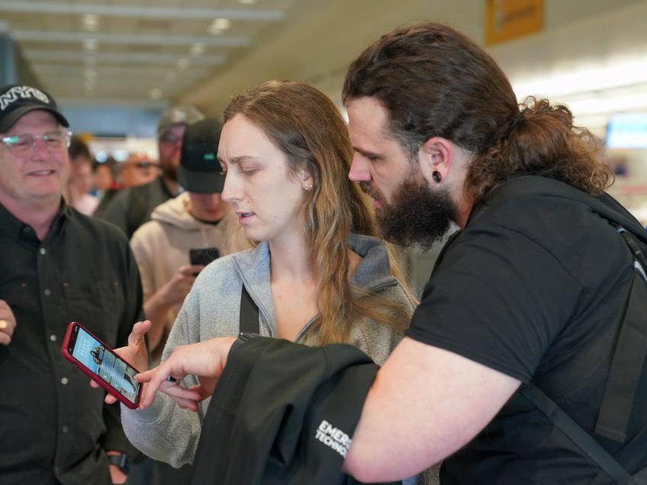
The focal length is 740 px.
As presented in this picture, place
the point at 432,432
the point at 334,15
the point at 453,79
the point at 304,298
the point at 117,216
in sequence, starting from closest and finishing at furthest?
the point at 432,432 → the point at 453,79 → the point at 304,298 → the point at 117,216 → the point at 334,15

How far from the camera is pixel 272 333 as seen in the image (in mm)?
1945

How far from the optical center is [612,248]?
139 cm

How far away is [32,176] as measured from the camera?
261 cm

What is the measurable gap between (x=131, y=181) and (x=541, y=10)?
5.03m

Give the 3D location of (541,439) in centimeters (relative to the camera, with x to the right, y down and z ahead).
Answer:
(41, 37, 141)

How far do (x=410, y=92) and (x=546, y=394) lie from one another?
2.26 ft

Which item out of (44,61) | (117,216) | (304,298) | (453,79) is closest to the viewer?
(453,79)

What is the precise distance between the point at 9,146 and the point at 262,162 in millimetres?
1195

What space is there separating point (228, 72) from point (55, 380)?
18.6 m

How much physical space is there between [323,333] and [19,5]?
1294 centimetres

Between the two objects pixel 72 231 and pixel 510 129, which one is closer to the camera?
pixel 510 129

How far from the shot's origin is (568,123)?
1638mm

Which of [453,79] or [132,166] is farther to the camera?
[132,166]

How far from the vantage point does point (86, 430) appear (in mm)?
2515

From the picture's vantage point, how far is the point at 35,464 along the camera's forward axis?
7.91ft

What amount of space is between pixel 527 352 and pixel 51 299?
1822 mm

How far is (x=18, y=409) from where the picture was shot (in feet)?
7.90

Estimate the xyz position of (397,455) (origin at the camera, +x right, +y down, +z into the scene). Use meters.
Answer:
(0.13, 0.37, 1.28)

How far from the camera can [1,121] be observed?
2655mm

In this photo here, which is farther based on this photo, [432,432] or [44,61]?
[44,61]

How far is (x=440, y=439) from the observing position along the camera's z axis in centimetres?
127

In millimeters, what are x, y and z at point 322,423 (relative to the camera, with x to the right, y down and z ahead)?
(-1, 323, 1325)
